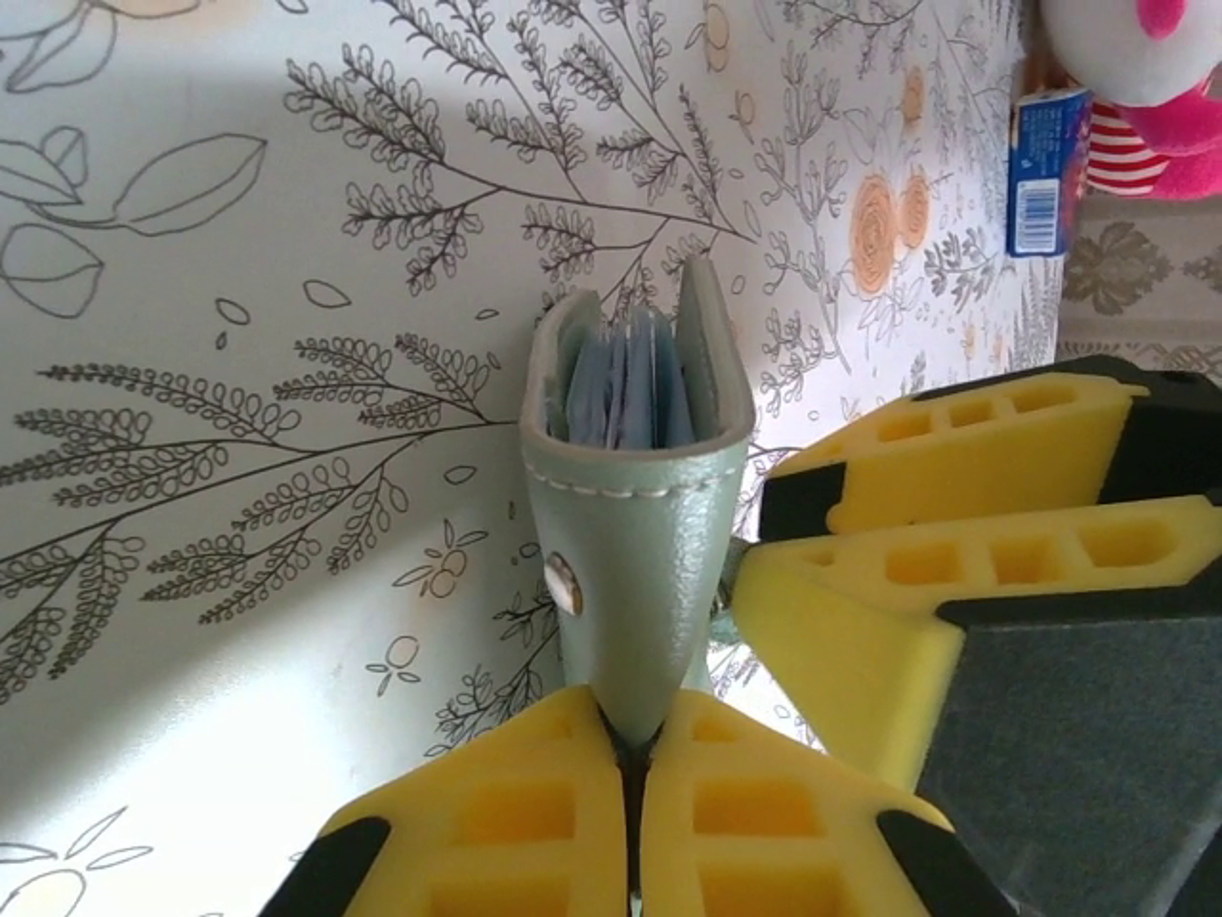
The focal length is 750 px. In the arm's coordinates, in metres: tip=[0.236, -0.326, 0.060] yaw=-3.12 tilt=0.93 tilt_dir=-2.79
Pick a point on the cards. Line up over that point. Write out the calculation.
Cards: at (627, 394)
Where the gripper would land: (408, 639)
Error right in the image ~ 0.021 m
Error up in the image ~ 0.041 m
Image right, in the arm's axes = (cos(yaw), sin(yaw)) = (cos(-3.12), sin(-3.12)) = (-1.000, -0.022)
Image up, in the arm's axes = (-sin(yaw), cos(yaw)) = (0.022, -1.000)
Move = error right * image right + error up * image up = 0.021 * (-1.000, -0.022) + 0.041 * (0.022, -1.000) = (-0.020, -0.041) m
Target = tip + move = (0.236, -0.326) + (-0.020, -0.041) = (0.216, -0.367) m
Distance to move = sqrt((-0.020)**2 + (-0.041)**2) = 0.046 m
Lined up to begin with (within 0.02 m)? 0.046 >= 0.02, so no
